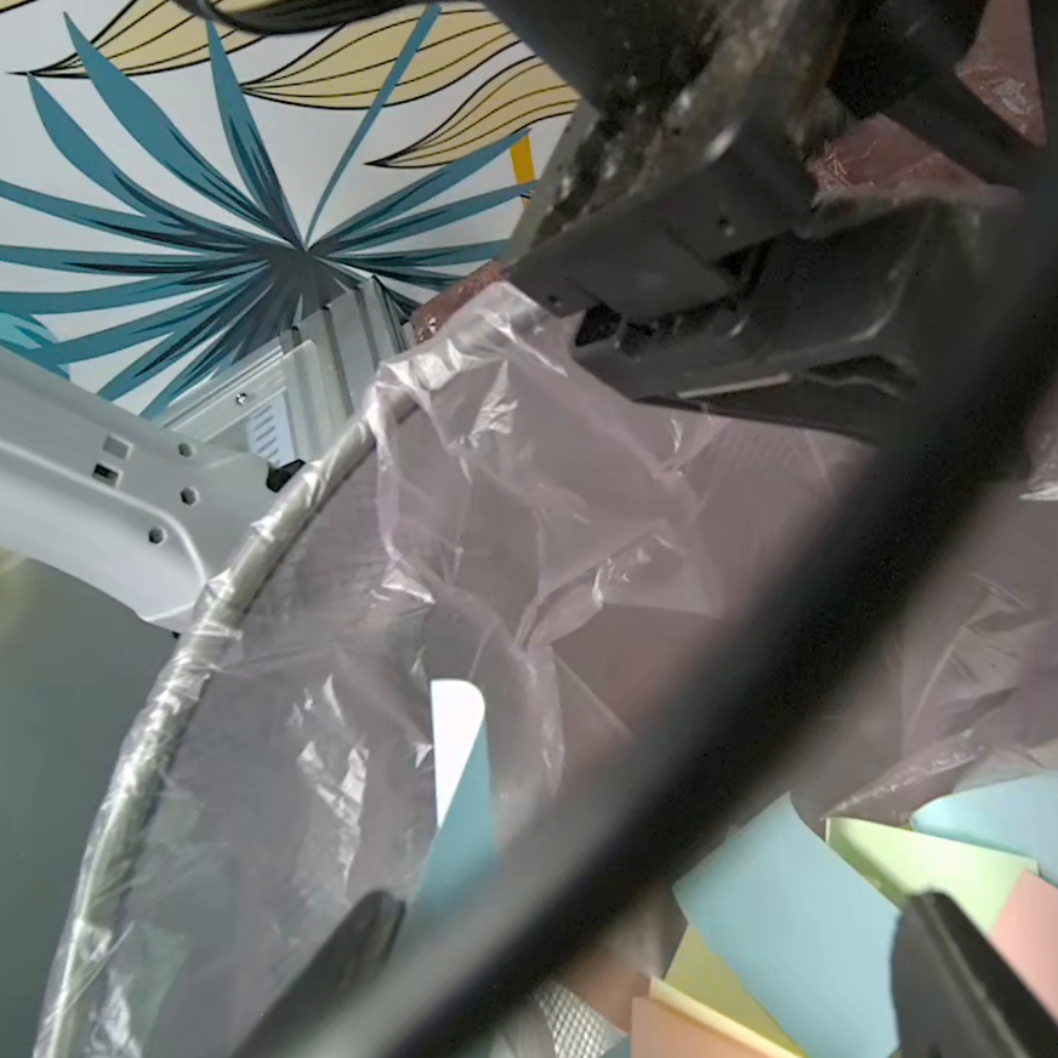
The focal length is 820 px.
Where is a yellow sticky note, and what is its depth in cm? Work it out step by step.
Pixel: (914, 864)
Opposite edges: (841, 855), (1009, 896)
Size in pixels = sqrt((1009 - 841)^2 + (896 - 855)^2) = 173 px
True size ≈ 5.2 cm
Depth = focal length * true size / size in pixels = 820 * 5.2 / 173 = 24.6 cm
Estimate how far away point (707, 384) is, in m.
0.130
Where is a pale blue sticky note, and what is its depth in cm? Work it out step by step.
Pixel: (784, 910)
Opposite edges: (755, 998), (875, 890)
Size in pixels = sqrt((875 - 755)^2 + (998 - 890)^2) = 161 px
True size ≈ 5.0 cm
Depth = focal length * true size / size in pixels = 820 * 5.0 / 161 = 25.5 cm
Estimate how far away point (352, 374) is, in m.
0.611
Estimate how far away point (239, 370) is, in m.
0.663
